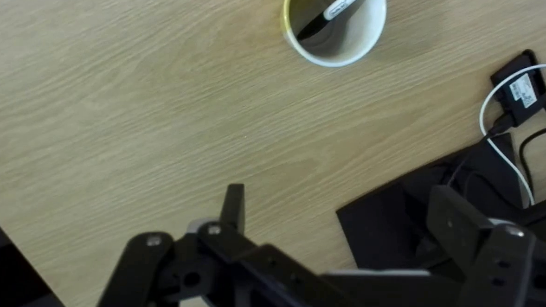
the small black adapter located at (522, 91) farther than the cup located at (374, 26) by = 13.1 centimetres
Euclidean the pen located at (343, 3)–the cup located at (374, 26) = 3.8 centimetres
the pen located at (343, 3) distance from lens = 33.6 centimetres
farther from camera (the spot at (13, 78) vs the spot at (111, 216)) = The spot at (111, 216)
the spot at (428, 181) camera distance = 48.6 centimetres
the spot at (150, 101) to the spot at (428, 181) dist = 39.3 centimetres
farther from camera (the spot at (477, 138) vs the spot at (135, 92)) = The spot at (477, 138)
